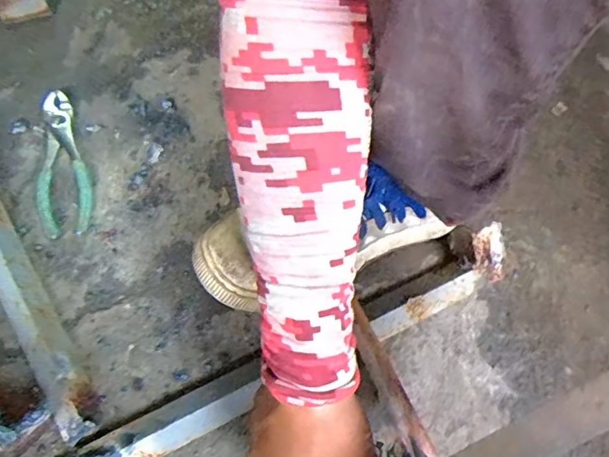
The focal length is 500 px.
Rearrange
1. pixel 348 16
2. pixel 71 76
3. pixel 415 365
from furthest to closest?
pixel 71 76 → pixel 415 365 → pixel 348 16

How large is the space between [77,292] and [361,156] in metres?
0.339

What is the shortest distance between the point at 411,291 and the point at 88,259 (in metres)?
0.314

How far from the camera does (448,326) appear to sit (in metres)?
0.460

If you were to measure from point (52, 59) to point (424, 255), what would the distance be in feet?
1.724

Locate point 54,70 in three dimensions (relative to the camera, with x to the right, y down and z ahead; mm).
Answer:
(-316, -200, 631)

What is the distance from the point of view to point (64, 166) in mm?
547

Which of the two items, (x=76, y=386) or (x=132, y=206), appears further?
(x=132, y=206)

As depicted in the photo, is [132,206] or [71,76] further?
[71,76]

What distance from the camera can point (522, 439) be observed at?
308 mm

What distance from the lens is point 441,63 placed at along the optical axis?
0.735ft

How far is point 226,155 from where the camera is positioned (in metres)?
0.557

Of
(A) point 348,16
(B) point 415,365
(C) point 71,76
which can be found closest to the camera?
(A) point 348,16

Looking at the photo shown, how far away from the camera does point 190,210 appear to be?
519mm

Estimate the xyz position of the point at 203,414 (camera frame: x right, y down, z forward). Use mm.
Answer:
(-82, 150, 404)

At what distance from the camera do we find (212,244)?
1.205ft

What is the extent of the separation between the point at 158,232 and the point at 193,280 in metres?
0.069

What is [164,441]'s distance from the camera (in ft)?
1.301

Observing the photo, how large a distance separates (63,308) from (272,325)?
279mm

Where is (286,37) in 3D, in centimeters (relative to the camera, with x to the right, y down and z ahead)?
(-0.8, -8.9, 23.3)

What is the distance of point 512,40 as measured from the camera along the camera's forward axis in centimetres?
20.9

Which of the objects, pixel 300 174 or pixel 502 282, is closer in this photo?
pixel 300 174

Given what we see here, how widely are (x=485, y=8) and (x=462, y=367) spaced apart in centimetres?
33.1
